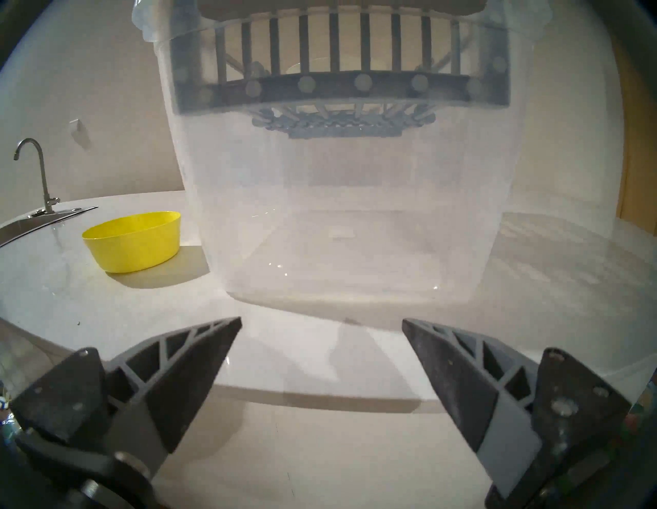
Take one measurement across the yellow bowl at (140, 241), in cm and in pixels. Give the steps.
Real span ≈ 9.9 cm
Edges: (91, 252), (179, 233)
Span in pixels = √((179 - 91)² + (252 - 233)²) = 90 px
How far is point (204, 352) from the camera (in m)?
0.08
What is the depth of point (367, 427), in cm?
11.2
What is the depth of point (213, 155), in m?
0.16
